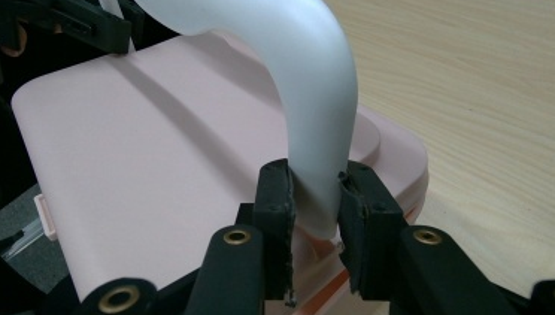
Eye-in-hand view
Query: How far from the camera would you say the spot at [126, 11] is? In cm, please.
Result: 22.2 cm
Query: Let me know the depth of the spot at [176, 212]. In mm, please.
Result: 132 mm
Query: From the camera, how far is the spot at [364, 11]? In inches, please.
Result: 19.5 in
